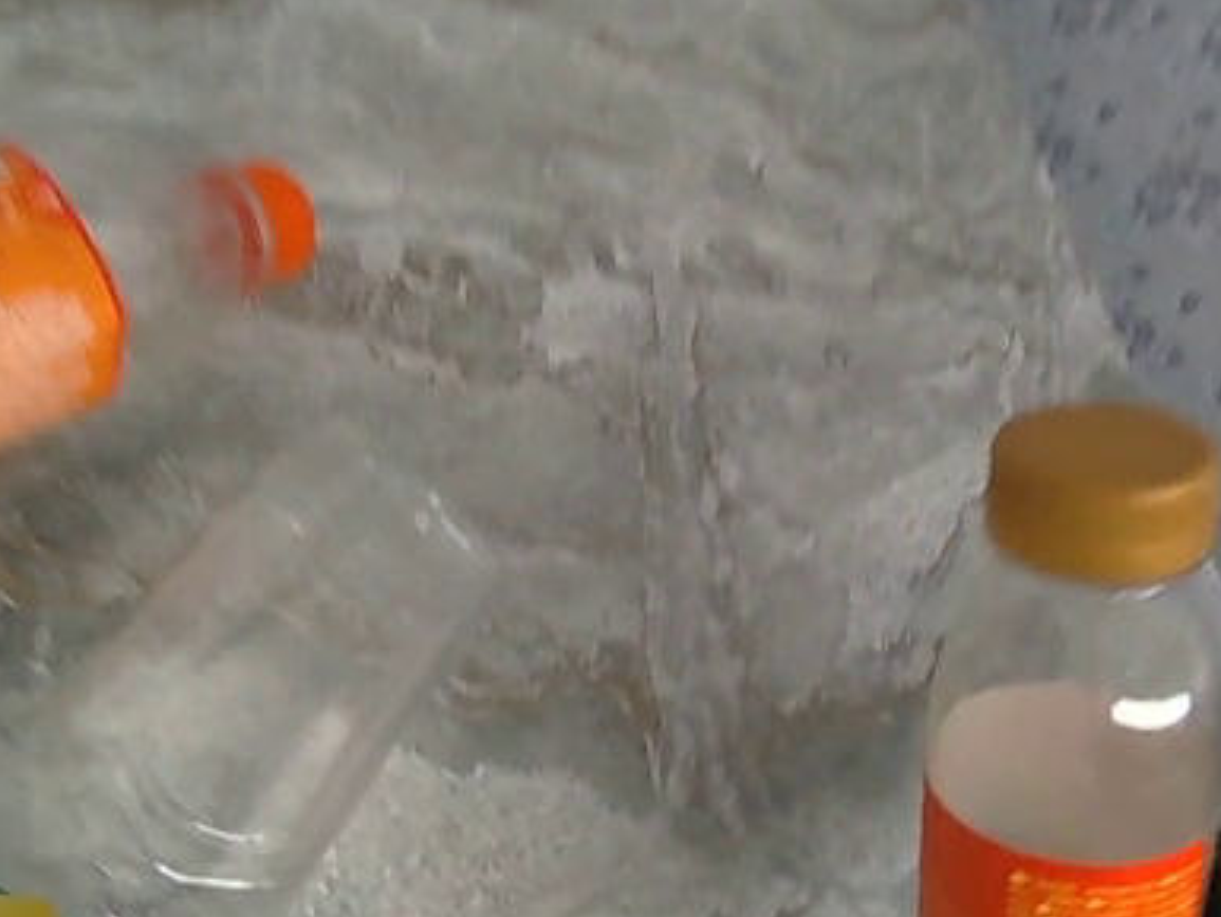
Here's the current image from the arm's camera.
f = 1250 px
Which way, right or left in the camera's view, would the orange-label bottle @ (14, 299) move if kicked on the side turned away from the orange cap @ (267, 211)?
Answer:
right
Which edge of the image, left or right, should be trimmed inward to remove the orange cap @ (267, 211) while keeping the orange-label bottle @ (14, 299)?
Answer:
right
